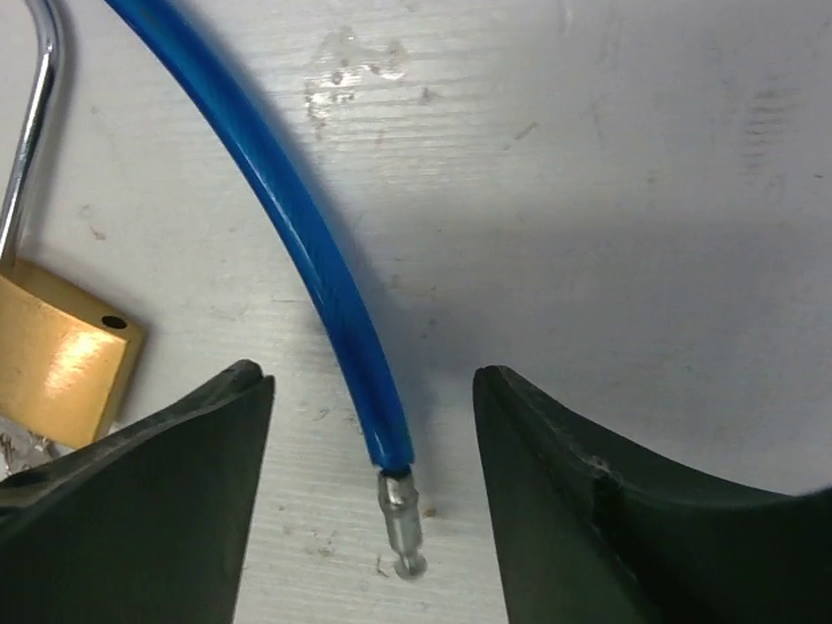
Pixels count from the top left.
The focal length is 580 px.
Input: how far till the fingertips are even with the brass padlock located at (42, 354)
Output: 1.8 centimetres.
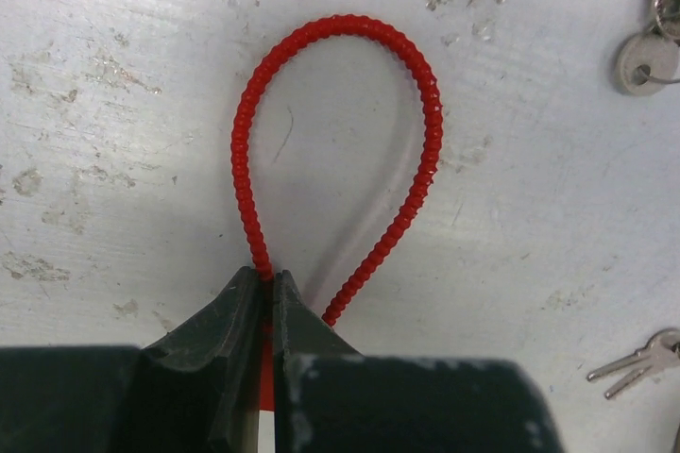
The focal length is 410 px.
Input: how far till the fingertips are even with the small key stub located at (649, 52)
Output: 4.0 centimetres.
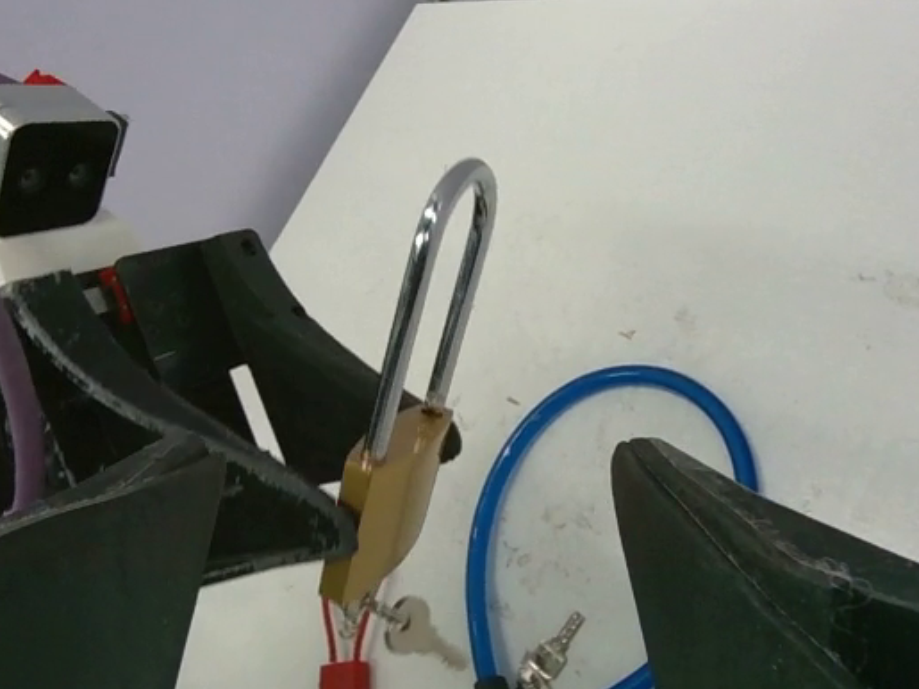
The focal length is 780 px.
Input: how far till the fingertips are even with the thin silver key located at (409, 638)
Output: 10.6 centimetres.
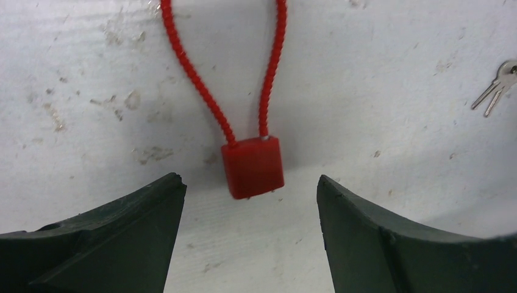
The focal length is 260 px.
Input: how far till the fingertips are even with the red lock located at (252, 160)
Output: 1.0 centimetres.
